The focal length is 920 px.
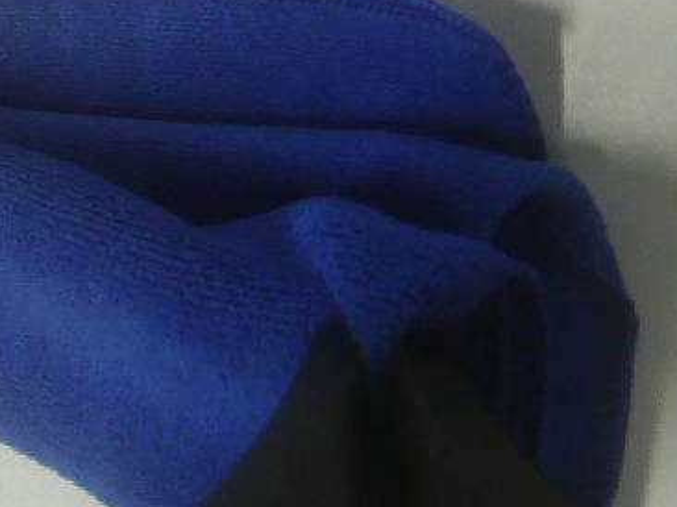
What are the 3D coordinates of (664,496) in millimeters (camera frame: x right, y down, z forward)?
(55, 41, 161)

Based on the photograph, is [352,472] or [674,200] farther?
[674,200]

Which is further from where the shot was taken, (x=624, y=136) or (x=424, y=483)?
(x=624, y=136)

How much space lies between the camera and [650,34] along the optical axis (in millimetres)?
142

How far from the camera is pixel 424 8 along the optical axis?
153mm

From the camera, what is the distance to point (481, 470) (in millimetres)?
84

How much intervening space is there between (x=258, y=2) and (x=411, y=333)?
83mm

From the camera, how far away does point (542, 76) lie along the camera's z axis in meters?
0.152

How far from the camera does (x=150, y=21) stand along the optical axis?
18.1 cm

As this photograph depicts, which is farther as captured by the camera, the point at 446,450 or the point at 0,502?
the point at 0,502

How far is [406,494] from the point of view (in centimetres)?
8.9

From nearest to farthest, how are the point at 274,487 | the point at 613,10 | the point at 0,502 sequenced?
the point at 274,487
the point at 613,10
the point at 0,502

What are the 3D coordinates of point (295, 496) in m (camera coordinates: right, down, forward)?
(-0.004, 0.020, 0.080)

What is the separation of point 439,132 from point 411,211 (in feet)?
0.062

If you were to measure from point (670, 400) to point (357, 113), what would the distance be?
72mm

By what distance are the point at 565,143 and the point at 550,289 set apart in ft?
0.081

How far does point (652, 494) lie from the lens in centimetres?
16.2

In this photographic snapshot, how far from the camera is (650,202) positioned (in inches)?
5.87

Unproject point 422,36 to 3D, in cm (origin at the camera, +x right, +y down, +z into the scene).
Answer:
(1.4, -3.7, 15.5)

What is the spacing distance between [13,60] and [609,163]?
5.04 inches

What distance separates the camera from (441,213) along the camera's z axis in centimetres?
14.3

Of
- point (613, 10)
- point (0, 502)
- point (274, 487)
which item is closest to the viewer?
point (274, 487)

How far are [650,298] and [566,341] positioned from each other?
1.6 cm
